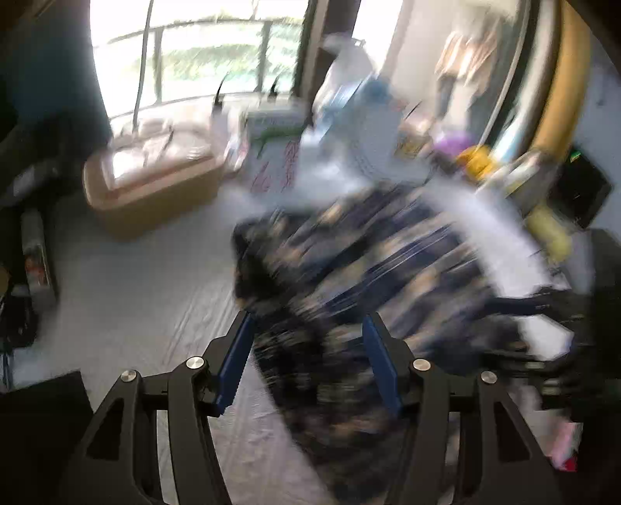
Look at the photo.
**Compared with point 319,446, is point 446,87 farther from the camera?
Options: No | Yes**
Yes

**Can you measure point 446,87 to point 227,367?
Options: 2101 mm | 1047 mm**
2101 mm

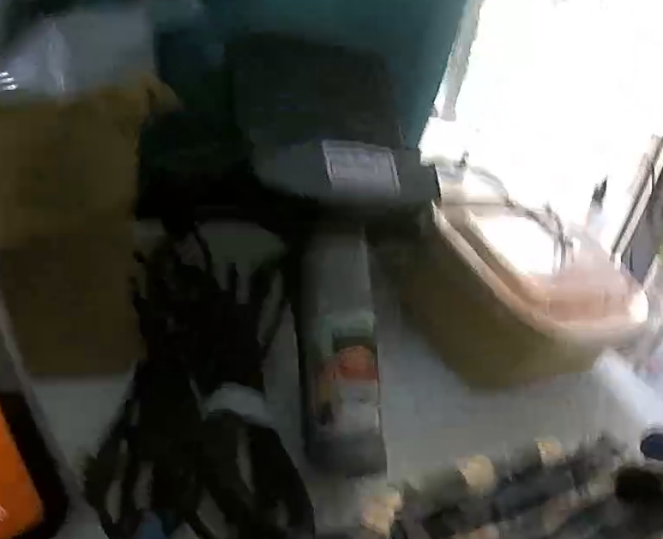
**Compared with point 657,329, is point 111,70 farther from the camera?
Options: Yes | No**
No

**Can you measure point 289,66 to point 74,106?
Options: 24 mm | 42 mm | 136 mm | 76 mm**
136 mm

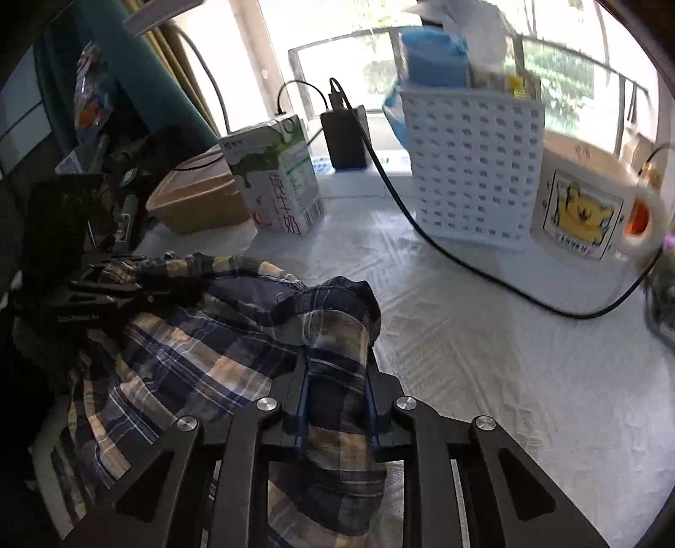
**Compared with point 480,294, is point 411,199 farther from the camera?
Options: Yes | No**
Yes

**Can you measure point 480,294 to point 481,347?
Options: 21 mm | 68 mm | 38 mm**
38 mm

